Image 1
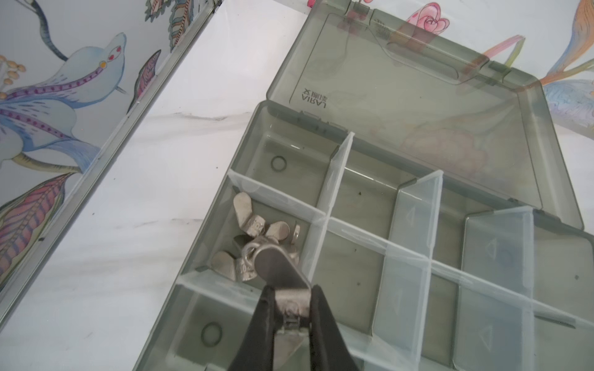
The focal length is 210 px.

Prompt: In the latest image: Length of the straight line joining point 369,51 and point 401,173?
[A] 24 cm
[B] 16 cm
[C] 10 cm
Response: B

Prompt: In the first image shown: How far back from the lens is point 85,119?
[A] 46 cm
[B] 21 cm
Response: B

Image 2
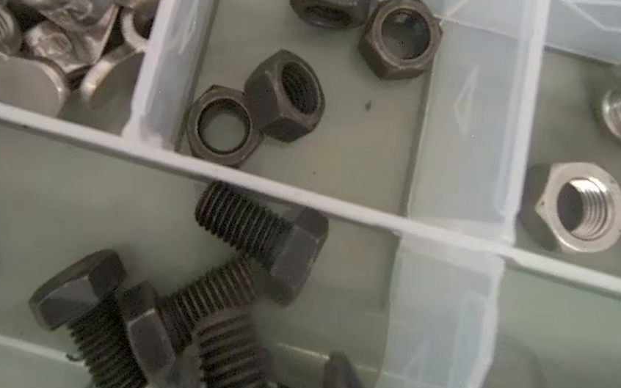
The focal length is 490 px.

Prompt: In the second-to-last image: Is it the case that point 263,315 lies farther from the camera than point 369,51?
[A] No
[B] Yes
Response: A

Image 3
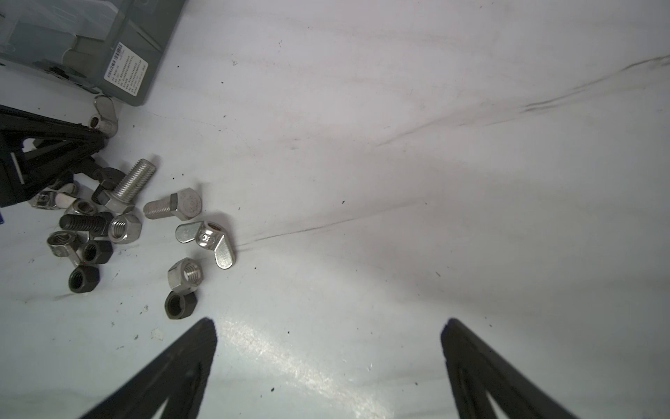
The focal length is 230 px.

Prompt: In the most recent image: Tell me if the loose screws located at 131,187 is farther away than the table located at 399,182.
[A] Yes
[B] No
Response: A

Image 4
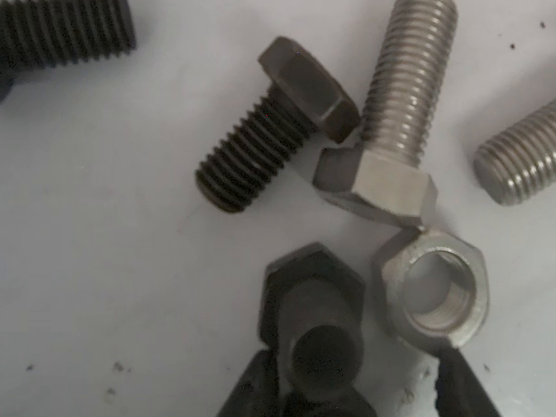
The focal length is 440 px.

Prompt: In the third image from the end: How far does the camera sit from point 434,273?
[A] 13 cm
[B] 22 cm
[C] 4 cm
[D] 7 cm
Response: A

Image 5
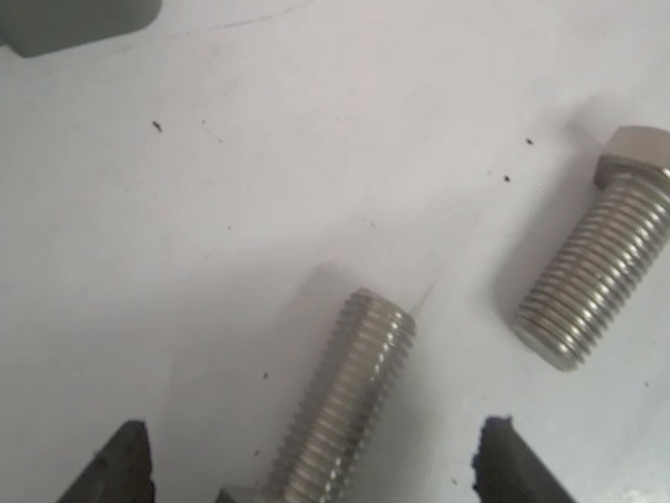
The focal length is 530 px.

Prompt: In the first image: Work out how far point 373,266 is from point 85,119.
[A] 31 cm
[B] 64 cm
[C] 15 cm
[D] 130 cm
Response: A

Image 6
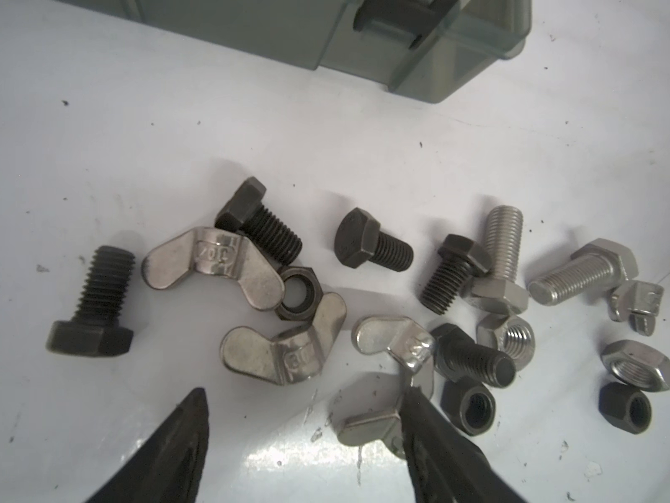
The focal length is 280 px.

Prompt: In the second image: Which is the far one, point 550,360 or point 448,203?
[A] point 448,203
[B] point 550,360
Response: B

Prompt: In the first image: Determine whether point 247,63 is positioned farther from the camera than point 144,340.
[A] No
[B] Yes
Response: B

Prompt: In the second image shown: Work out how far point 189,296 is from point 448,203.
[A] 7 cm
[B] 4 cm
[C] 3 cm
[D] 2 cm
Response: A

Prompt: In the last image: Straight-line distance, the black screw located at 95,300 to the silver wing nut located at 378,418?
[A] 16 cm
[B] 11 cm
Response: B

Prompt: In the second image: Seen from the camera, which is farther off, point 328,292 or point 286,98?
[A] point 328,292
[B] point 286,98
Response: A

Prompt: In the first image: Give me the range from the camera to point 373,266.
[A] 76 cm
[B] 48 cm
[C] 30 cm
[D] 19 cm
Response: D

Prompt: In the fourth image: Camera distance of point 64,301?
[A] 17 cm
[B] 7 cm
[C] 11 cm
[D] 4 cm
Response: C

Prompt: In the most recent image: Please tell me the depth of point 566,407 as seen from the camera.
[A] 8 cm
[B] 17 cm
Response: B

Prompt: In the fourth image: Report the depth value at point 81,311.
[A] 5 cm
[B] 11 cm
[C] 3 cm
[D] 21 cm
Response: B

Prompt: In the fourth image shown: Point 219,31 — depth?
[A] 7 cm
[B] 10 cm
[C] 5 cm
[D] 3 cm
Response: B

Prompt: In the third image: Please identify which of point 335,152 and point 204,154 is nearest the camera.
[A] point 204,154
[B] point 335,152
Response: B

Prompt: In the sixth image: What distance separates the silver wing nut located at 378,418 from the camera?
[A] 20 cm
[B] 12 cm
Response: B

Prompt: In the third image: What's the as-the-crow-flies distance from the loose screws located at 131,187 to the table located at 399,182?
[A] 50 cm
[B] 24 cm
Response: B

